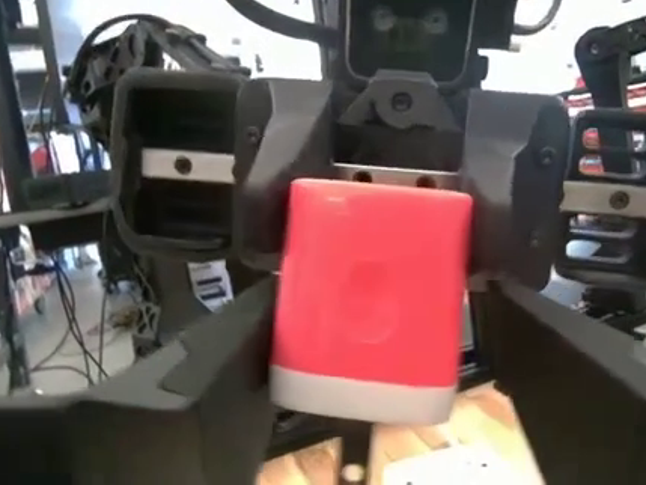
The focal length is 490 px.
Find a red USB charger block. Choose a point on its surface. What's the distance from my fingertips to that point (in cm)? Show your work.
Where the fingertips would meet: pixel (394, 303), depth ≈ 11.0 cm
Red USB charger block: pixel (369, 297), depth ≈ 8.6 cm
Ahead = object depth − fingertip depth = 8.6 − 11.0 = -2.4 cm
Right of the fingertips ≈ -0.6 cm
Down from the fingertips ≈ -0.5 cm
Straight-line distance = √(ahead² + right² + down²) = √((-2.4)² + (-0.6)² + (-0.5)²) = 2.5 cm
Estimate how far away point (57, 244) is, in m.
0.777
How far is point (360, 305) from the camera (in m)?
0.086
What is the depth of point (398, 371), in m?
0.084
